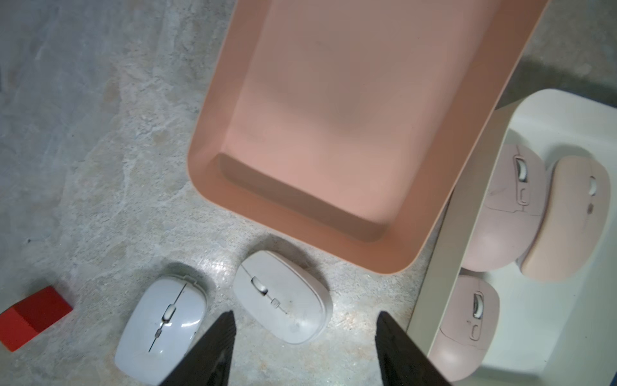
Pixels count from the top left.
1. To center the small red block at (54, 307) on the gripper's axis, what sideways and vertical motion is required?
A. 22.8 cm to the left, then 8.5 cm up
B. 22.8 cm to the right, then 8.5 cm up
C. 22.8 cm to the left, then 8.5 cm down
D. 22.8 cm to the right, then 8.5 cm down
C
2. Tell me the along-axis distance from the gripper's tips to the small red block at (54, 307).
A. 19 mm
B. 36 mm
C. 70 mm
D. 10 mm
C
